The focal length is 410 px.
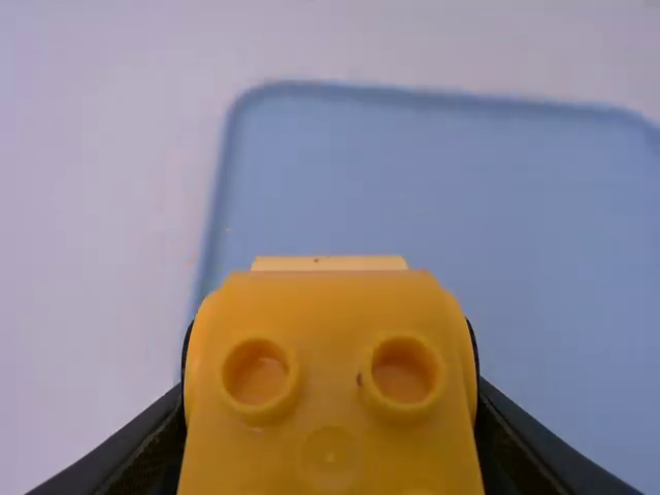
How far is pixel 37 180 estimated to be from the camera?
214 millimetres

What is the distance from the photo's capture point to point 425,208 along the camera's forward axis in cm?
22.2

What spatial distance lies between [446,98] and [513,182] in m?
0.07

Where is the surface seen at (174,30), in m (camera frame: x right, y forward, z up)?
(-0.107, 0.274, 0.152)

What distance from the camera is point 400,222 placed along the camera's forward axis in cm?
21.7

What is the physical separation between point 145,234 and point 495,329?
179mm

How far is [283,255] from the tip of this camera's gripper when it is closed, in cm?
11.6

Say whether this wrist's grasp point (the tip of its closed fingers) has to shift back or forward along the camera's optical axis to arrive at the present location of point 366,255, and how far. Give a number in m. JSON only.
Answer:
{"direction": "forward", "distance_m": 0.112}

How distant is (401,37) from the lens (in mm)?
287

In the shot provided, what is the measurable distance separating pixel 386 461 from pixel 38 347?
18.0cm

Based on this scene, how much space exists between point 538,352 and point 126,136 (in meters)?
0.25

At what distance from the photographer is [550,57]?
29.0 cm

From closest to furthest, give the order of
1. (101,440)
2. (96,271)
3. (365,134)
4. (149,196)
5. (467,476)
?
(467,476), (101,440), (96,271), (149,196), (365,134)

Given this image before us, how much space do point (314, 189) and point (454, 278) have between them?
8.8cm

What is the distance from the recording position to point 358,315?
7.0 cm

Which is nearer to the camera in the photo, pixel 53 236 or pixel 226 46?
pixel 53 236

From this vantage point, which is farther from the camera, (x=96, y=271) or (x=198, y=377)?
(x=96, y=271)

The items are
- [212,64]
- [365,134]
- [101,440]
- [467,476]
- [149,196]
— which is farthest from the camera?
[212,64]

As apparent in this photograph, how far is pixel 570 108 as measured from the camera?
10.40 inches

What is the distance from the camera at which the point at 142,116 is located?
0.783 feet

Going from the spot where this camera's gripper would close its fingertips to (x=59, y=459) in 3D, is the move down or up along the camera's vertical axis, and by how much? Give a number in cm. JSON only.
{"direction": "down", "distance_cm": 4.7}

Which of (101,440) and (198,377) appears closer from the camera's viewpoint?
(198,377)

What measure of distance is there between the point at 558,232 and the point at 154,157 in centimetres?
22.9

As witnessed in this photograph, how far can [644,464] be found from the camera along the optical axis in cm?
17.1

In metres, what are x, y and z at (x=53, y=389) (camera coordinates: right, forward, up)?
(-0.118, 0.170, -0.058)

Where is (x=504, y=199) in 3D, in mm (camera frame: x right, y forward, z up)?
(98, 228, 30)

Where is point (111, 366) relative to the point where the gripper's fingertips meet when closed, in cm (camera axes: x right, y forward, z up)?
(-9.7, 8.1, -1.5)
